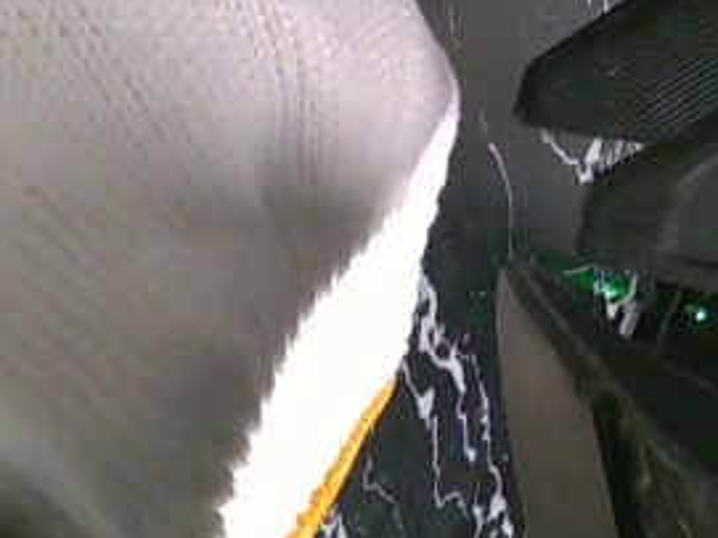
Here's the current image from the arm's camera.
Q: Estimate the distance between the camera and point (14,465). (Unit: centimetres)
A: 8.2
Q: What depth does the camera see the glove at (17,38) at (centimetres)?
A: 9.9
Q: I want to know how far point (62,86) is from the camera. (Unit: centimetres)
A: 10.3
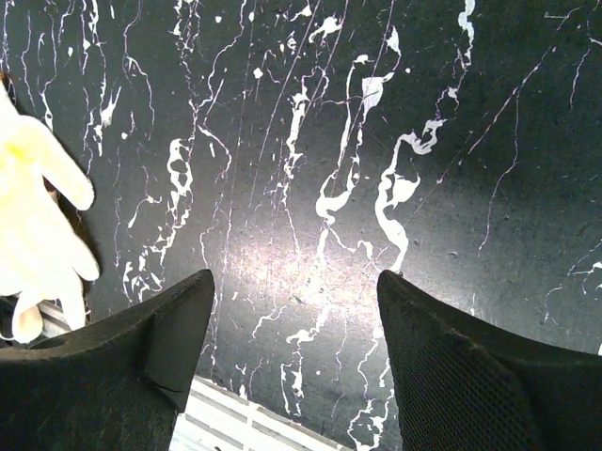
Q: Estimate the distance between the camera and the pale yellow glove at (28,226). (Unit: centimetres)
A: 34.3
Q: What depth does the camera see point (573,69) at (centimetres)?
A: 18.0
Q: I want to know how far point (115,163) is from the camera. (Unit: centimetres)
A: 32.0
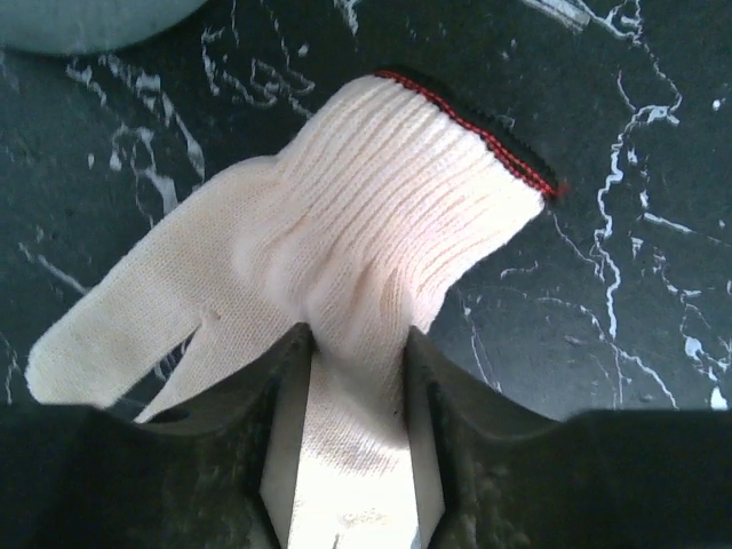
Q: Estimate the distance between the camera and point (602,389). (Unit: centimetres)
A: 15.5
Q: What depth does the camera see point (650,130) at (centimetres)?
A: 14.6
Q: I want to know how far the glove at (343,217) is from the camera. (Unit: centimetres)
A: 13.4
